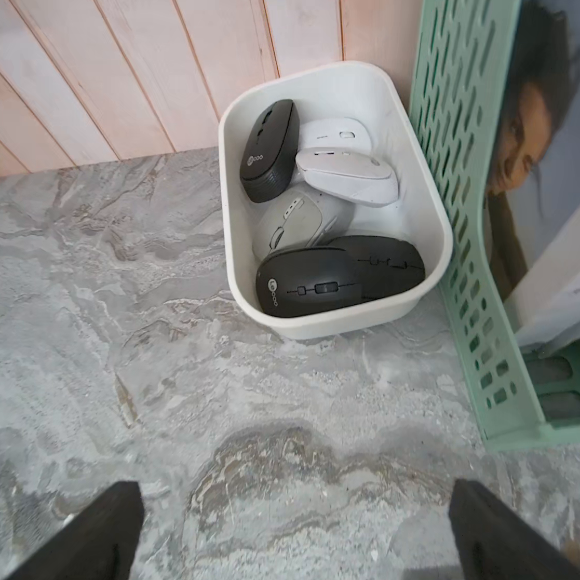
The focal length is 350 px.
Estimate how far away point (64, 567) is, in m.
0.07
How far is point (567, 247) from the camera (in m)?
0.15
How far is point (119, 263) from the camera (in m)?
0.38
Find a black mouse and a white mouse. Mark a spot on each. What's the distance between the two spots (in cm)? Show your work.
Black mouse: at (389, 262), depth ≈ 29.0 cm
White mouse: at (344, 173), depth ≈ 30.1 cm
Offset in the image plane ≈ 8.1 cm
Depth offset = 30.1 - 29.0 = 1.1 cm
Distance = √(offset in the image plane² + depth offset²) = √(8.1² + 1.1²) = 8.2 cm
